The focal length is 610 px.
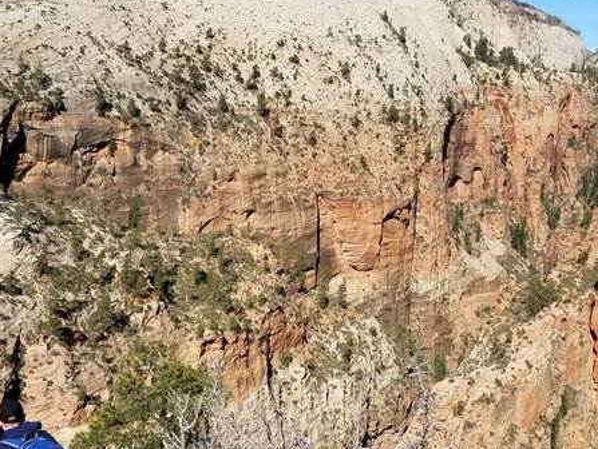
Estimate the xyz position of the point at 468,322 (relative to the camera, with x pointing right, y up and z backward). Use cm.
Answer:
(814, -478, -2911)

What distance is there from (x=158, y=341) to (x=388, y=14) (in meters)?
25.8

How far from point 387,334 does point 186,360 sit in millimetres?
10984

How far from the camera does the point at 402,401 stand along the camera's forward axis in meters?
24.5

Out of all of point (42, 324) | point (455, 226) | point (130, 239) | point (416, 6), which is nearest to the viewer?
point (42, 324)

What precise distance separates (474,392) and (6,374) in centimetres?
1554

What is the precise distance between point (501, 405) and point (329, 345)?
6.36 meters

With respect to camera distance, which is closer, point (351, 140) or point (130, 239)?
point (130, 239)

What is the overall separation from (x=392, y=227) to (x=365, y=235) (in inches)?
64.9

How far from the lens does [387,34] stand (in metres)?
33.9

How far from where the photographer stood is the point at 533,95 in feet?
113

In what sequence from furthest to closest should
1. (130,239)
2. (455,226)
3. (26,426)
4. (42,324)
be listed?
1. (455,226)
2. (130,239)
3. (42,324)
4. (26,426)

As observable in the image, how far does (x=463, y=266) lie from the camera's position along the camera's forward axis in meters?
29.6

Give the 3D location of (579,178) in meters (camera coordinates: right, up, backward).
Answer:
(16.26, 2.57, -36.12)

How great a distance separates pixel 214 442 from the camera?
9.00m

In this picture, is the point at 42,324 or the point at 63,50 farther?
the point at 63,50

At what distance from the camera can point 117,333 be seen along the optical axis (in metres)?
16.3

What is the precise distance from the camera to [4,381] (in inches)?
524

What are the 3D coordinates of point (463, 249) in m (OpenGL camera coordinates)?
(8.20, -1.31, -30.60)

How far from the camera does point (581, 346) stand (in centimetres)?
2342

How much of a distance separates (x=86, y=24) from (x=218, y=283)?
11.5 m

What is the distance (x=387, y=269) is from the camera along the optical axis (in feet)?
87.2

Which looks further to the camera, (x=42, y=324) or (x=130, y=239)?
(x=130, y=239)
